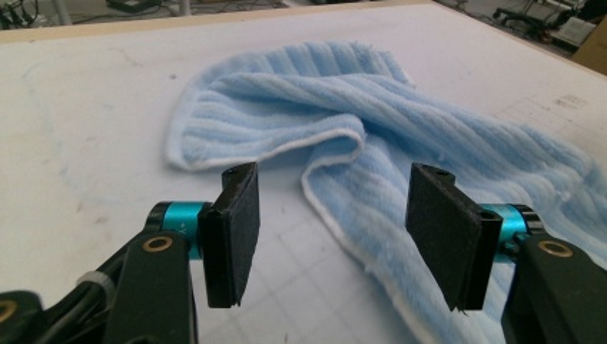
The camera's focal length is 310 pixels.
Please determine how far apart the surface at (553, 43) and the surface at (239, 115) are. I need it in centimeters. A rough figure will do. 360 cm
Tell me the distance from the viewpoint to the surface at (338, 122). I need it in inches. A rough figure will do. 8 in
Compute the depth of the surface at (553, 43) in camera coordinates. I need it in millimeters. 2768 mm
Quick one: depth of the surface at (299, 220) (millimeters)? 174 mm
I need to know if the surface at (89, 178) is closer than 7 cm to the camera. no
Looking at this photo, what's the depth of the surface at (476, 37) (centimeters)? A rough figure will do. 47 cm
